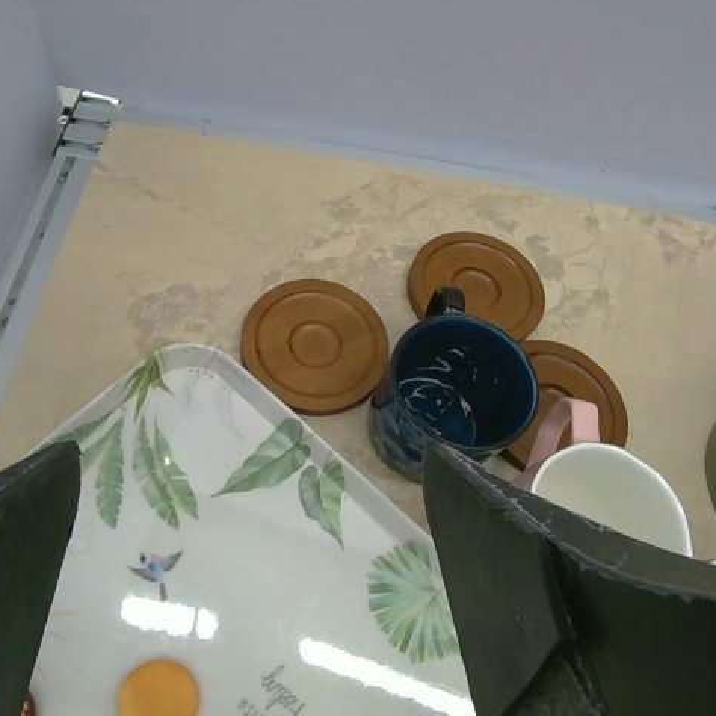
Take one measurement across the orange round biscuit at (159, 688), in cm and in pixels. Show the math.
Actual size ≈ 4.1 cm
Endpoints: (121, 688), (197, 688)
Size in the image = 197 - 121 = 76 px
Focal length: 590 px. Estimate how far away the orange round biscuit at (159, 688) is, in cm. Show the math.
Distance = focal length · actual size / size in the image = 590 · 4.1 / 76 = 31.8 cm
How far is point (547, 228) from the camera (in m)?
0.516
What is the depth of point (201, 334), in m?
0.442
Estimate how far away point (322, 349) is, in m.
0.436
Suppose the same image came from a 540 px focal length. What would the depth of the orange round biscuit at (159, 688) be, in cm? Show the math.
Distance = focal length · actual size / size in the image = 540 · 4.1 / 76 = 29.1 cm
